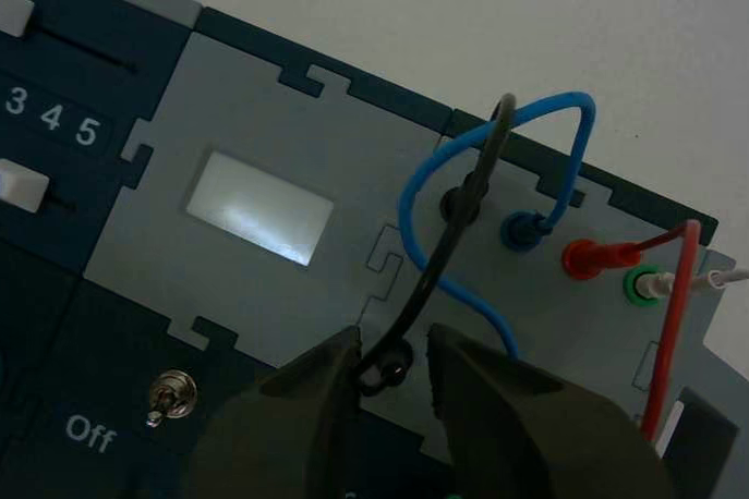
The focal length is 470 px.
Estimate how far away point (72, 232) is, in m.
0.168
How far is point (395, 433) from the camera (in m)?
0.160
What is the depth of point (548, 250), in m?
0.159
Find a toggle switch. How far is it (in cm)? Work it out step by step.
Position in the image: (173, 389)
Edge pixels: (171, 417), (176, 371)
Size in pixels = √((176 - 171)² + (417 - 371)²) = 46 px
True size ≈ 1.6 cm
Depth = focal length · true size / size in pixels = 470 · 1.6 / 46 = 16.3 cm
